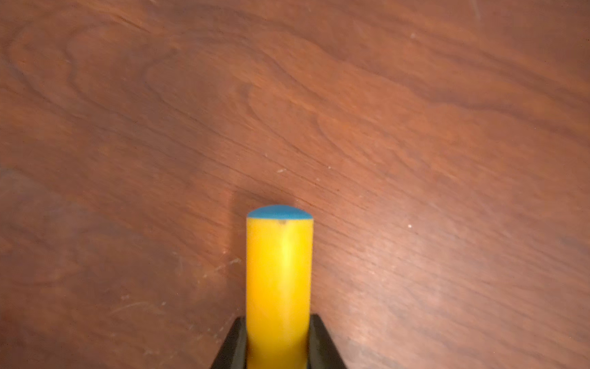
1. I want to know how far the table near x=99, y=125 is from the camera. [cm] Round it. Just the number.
10
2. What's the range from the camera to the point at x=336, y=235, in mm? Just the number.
105
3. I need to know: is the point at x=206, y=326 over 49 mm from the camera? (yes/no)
yes
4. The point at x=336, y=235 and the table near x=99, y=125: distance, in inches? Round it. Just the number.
5
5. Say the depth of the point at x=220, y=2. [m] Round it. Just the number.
0.11
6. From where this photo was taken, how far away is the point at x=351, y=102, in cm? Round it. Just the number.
11
